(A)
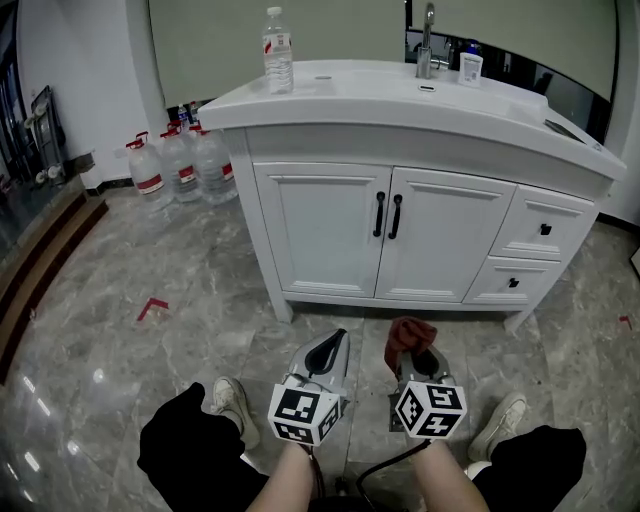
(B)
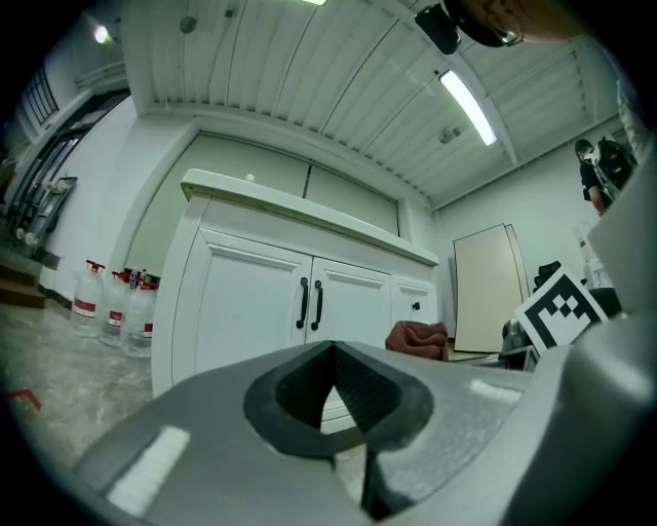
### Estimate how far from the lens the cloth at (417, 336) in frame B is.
136 millimetres.

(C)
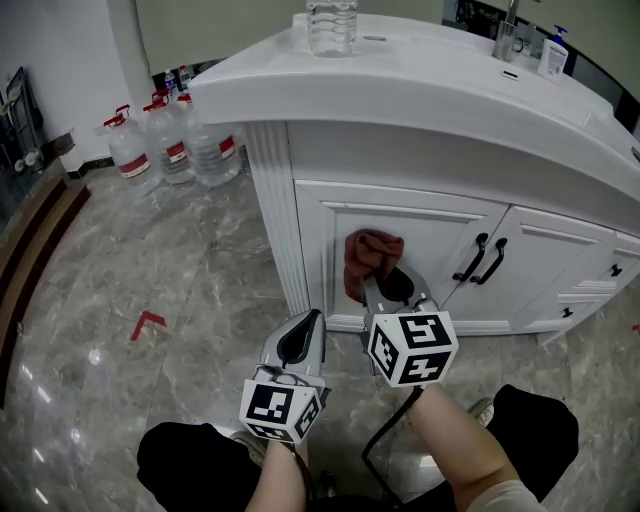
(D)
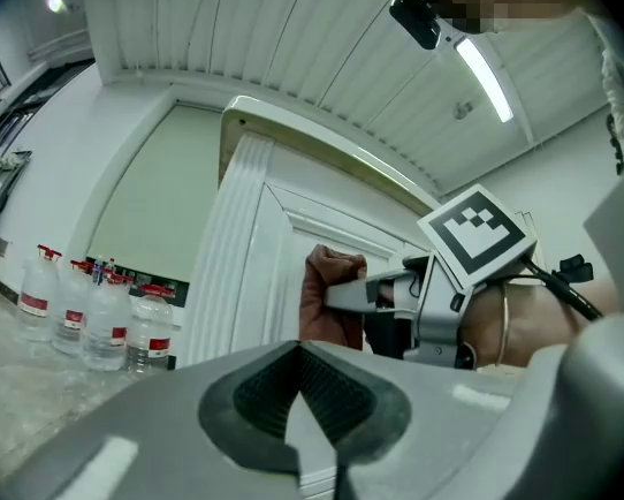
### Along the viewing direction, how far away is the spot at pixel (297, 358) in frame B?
81 millimetres.

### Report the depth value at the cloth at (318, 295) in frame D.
195 millimetres.

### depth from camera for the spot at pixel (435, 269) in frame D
108 millimetres.

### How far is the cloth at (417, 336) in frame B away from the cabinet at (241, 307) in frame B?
331 millimetres.

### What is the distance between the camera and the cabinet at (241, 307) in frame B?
308 millimetres.

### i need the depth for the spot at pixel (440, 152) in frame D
2173 millimetres.

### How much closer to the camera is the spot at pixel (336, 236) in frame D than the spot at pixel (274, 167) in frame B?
1530 millimetres.

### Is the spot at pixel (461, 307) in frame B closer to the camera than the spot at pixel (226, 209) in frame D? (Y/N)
N.

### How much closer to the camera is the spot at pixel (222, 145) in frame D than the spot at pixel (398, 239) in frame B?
301 millimetres.

